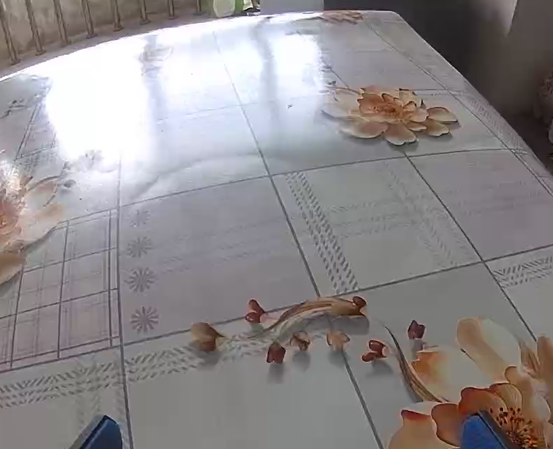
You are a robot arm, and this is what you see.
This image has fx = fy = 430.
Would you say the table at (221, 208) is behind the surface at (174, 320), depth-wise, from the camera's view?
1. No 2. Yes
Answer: 2
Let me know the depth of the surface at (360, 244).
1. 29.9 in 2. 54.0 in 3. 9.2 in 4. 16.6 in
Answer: 3
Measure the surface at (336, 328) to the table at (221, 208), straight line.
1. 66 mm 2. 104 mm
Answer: 2
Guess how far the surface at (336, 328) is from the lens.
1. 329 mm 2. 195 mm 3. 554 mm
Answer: 2
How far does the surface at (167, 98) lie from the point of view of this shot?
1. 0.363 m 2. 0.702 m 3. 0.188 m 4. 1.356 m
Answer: 1
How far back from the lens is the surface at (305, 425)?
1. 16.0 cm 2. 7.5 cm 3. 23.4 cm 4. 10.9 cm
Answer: 1
